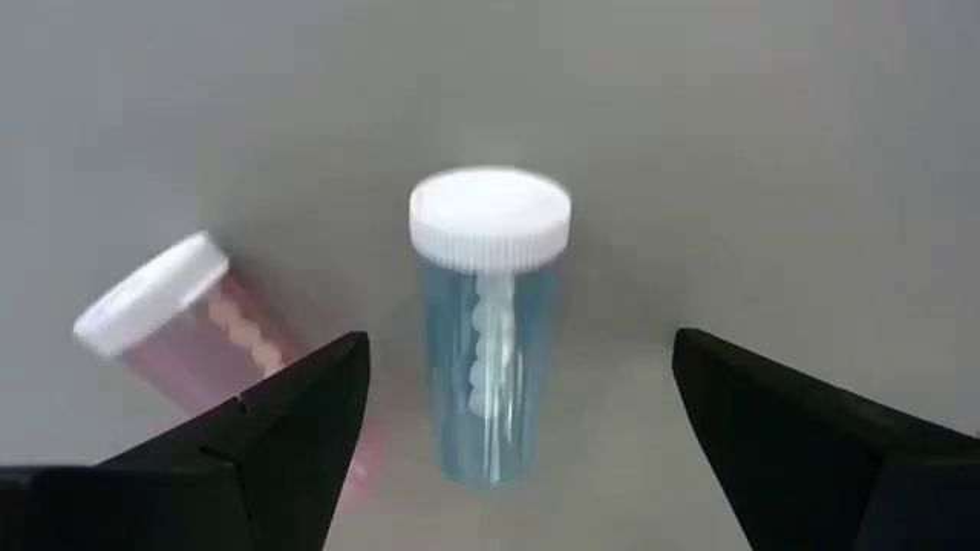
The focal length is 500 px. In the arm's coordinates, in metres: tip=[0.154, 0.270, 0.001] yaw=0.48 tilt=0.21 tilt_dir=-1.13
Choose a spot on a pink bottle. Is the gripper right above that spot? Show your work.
Pink bottle: pixel (199, 331)
Where the gripper would land: (534, 356)
Error right in the image ≈ -0.064 m
Error up in the image ≈ 0.016 m
Image right, in the arm's axes = (cos(yaw), sin(yaw)) = (cos(0.48), sin(0.48)) = (0.887, 0.462)
Image up, in the arm's axes = (-sin(yaw), cos(yaw)) = (-0.462, 0.887)
Move = error right · image right + error up · image up = -0.064 · (0.887, 0.462) + 0.016 · (-0.462, 0.887) = (-0.064, -0.015) m
Goal = tip + move = (0.154, 0.270) + (-0.064, -0.015) = (0.090, 0.255) m
Distance to move = √((-0.064)² + (-0.015)²) = 0.066 m
Lined up (within 0.02 m)? 0.066 ≥ 0.02, so no
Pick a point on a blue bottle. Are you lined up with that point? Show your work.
Blue bottle: pixel (487, 325)
Where the gripper would land: (534, 356)
Error right in the image ≈ -0.010 m
Error up in the image ≈ 0.014 m
Image right, in the arm's axes = (cos(yaw), sin(yaw)) = (cos(0.48), sin(0.48)) = (0.887, 0.462)
Image up, in the arm's axes = (-sin(yaw), cos(yaw)) = (-0.462, 0.887)
Move = error right · image right + error up · image up = -0.010 · (0.887, 0.462) + 0.014 · (-0.462, 0.887) = (-0.015, 0.008) m
Goal = tip + move = (0.154, 0.270) + (-0.015, 0.008) = (0.139, 0.278) m
Distance to move = √((-0.015)² + 0.008²) = 0.017 m
Lined up (within 0.02 m)? 0.017 < 0.02, so yes
